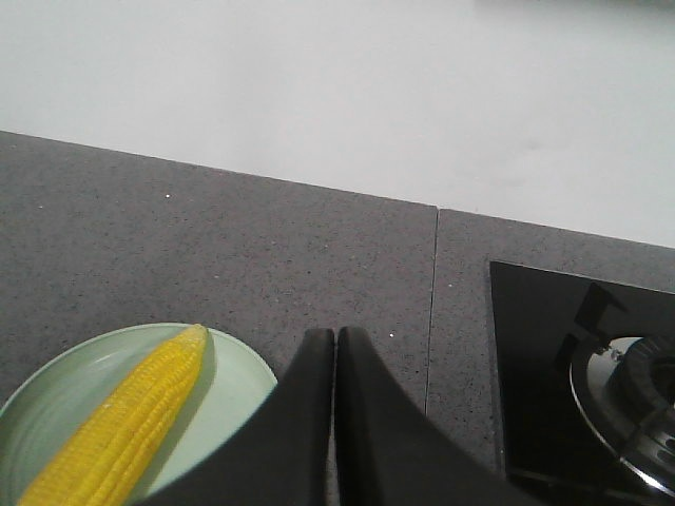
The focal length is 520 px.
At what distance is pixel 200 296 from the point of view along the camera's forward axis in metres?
0.500

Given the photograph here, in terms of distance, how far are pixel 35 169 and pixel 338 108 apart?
411 millimetres

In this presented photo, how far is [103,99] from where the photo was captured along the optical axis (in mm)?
691

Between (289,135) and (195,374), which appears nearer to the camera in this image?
(195,374)

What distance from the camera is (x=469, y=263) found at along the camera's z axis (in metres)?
0.570

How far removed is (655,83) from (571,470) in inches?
15.79

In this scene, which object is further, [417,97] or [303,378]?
[417,97]

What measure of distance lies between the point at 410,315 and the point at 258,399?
0.173 meters

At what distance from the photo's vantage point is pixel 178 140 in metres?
0.702

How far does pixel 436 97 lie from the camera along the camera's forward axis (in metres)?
0.598

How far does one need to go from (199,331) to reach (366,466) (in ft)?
1.208

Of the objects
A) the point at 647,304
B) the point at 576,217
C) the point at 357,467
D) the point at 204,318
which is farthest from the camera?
the point at 576,217

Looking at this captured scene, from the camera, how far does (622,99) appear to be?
0.559 meters

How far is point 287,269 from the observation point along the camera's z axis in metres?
0.541

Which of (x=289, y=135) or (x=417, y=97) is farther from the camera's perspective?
(x=289, y=135)

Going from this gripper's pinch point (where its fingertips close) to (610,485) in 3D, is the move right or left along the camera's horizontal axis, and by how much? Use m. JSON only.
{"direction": "right", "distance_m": 0.195}

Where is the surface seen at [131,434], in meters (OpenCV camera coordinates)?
(-0.127, 0.123, 0.327)

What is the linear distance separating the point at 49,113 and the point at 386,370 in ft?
2.512

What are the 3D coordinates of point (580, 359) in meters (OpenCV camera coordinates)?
(0.218, 0.109, 0.467)

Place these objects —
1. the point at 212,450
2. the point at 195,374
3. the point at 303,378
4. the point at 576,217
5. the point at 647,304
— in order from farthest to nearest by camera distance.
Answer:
the point at 576,217
the point at 647,304
the point at 195,374
the point at 212,450
the point at 303,378

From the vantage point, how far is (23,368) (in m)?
0.419

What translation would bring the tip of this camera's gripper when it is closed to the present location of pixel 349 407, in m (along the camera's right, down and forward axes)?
(0.002, -0.002, -0.033)

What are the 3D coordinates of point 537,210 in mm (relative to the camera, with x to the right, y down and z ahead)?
(252, -35, 652)

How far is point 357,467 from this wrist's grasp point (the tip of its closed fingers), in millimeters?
50

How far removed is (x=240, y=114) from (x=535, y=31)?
1.156ft

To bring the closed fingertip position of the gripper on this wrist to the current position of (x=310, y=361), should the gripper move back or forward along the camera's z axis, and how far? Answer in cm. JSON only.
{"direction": "back", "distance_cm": 2.3}

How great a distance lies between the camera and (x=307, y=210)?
640 millimetres
